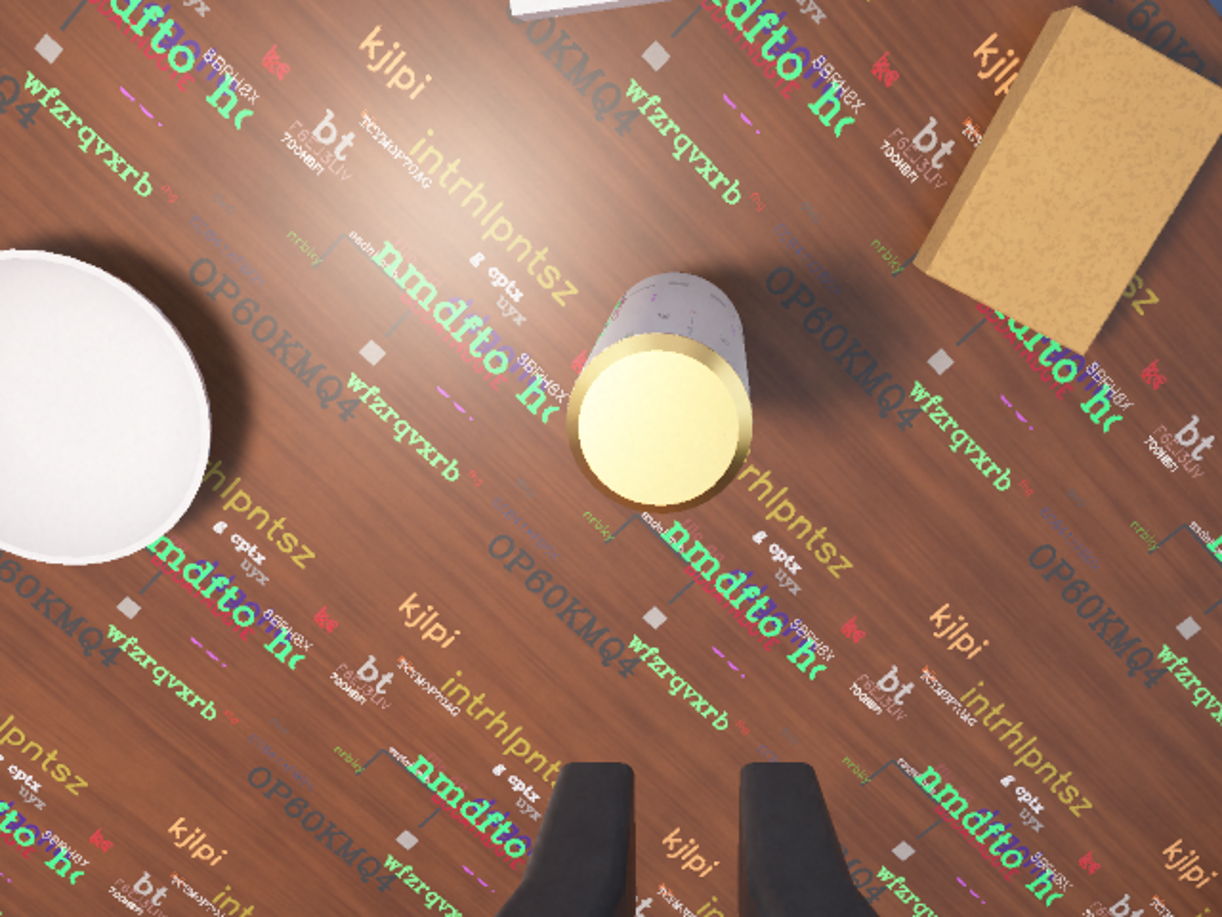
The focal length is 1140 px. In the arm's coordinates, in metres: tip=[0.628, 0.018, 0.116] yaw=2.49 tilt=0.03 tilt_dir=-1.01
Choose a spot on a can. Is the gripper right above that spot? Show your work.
Can: at (663, 398)
Going straight down, the gripper lands at: (703, 444)
Offset right in the image ≈ -0.011 m
Offset up in the image ≈ 0.013 m
Image right, in the arm's axes = (cos(yaw), sin(yaw)) = (cos(2.49), sin(2.49)) = (-0.795, 0.606)
Image up, in the arm's axes = (-sin(yaw), cos(yaw)) = (-0.606, -0.795)
Move = offset right × image right + offset up × image up = -0.011 × (-0.795, 0.606) + 0.013 × (-0.606, -0.795) = (0.001, -0.017) m
Goal = tip + move = (0.628, 0.018) + (0.001, -0.017) = (0.629, 0.001) m
Length of the move = √(0.001² + (-0.017)²) = 0.017 m
Lined up (within 0.02 m)? 0.017 < 0.02, so yes
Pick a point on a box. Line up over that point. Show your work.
Box: at (1075, 178)
Going straight down, the gripper lands at: (703, 444)
Offset right in the image ≈ 0.128 m
Offset up in the image ≈ 0.066 m
Image right, in the arm's axes = (cos(yaw), sin(yaw)) = (cos(2.49), sin(2.49)) = (-0.795, 0.606)
Image up, in the arm's axes = (-sin(yaw), cos(yaw)) = (-0.606, -0.795)
Move = offset right × image right + offset up × image up = 0.128 × (-0.795, 0.606) + 0.066 × (-0.606, -0.795) = (-0.142, 0.025) m
Goal = tip + move = (0.628, 0.018) + (-0.142, 0.025) = (0.486, 0.043) m
Length of the move = √((-0.142)² + 0.025²) = 0.144 m
Lined up before moving (within 0.02 m)? 0.144 ≥ 0.02, so no
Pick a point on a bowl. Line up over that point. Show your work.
Bowl: at (48, 405)
Going straight down, the gripper lands at: (703, 444)
Offset right in the image ≈ -0.264 m
Offset up in the image ≈ -0.023 m (measured in the arm's xy plane; from this camera angle, the point appears above the landing spot)
Image right, in the arm's axes = (cos(yaw), sin(yaw)) = (cos(2.49), sin(2.49)) = (-0.795, 0.606)
Image up, in the arm's axes = (-sin(yaw), cos(yaw)) = (-0.606, -0.795)
Move = offset right × image right + offset up × image up = -0.264 × (-0.795, 0.606) + (-0.023) × (-0.606, -0.795) = (0.224, -0.142) m
Goal = tip + move = (0.628, 0.018) + (0.224, -0.142) = (0.852, -0.124) m
Length of the move = √(0.224² + (-0.142)²) = 0.265 m
Lined up before moving (within 0.02 m)? 0.265 ≥ 0.02, so no
